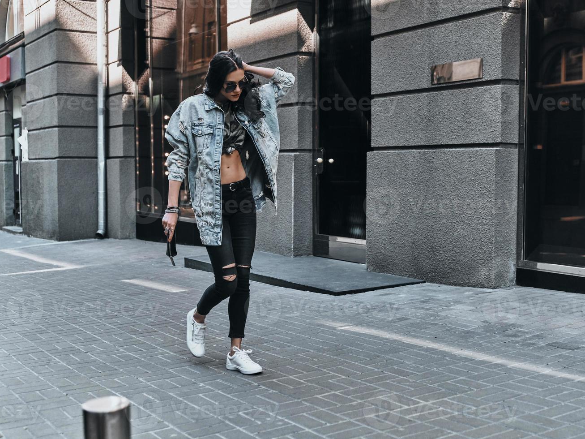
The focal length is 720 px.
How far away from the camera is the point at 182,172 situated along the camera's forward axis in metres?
4.56

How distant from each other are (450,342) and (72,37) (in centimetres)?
1122

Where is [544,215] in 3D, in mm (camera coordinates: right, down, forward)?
(2575, -43, 7305)

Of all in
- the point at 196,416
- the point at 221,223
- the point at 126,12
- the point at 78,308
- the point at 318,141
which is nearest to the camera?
the point at 196,416

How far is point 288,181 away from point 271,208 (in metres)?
0.47

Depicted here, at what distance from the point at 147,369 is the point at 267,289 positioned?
10.5 ft

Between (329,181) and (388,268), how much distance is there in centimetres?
190

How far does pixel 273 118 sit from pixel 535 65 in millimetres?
3733

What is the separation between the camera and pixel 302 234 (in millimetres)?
9789

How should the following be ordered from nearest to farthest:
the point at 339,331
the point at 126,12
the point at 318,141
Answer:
1. the point at 339,331
2. the point at 318,141
3. the point at 126,12

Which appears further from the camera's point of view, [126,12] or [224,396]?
[126,12]

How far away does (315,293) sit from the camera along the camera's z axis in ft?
24.5

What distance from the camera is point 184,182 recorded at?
491 inches

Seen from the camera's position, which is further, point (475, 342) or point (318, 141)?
point (318, 141)

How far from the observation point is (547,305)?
6481 millimetres

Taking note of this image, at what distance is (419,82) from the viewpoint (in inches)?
307

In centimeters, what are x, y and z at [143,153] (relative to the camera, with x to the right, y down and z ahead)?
(-288, -127, 1381)

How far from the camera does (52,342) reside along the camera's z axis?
18.2 ft

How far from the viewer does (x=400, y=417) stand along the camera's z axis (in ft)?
12.1

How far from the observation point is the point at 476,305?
659 cm

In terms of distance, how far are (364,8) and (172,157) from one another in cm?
533

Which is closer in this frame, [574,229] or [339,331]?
[339,331]

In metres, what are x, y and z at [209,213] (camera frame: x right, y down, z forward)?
(-0.52, -0.04, 4.49)
